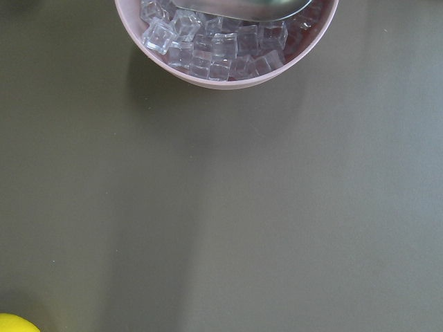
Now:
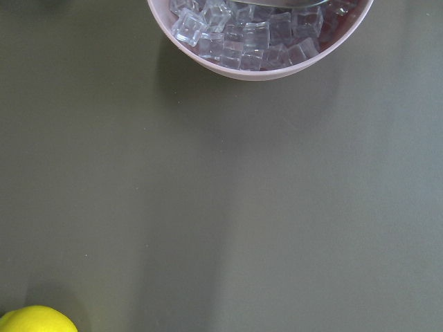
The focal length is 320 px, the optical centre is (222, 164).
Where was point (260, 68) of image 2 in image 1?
[229, 78]
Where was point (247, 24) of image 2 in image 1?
[216, 35]
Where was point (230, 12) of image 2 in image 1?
[199, 22]
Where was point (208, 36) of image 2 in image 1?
[178, 45]
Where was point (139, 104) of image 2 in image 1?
[109, 109]
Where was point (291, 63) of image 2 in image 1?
[258, 73]
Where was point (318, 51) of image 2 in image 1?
[283, 63]
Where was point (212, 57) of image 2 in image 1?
[182, 66]
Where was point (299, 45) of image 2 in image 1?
[264, 57]
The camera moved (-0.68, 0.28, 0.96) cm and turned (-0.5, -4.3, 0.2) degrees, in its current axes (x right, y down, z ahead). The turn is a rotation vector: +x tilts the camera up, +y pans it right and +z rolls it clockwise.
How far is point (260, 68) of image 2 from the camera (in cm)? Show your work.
In image 1: (229, 78)
Lens distortion: small
Corrected for the turn = (229, 78) rotated by (0.5, 4.3, -0.2) degrees = (253, 75)
Shift in x = 253 - 260 = -7 px, too small to triangulate
Depth ≈ 30.8 cm
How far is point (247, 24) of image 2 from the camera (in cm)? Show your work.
In image 1: (216, 35)
Lens distortion: small
Corrected for the turn = (216, 35) rotated by (0.5, 4.3, -0.2) degrees = (240, 32)
Shift in y = 32 - 24 = 8 px, too small to triangulate
Depth ≈ 30.7 cm
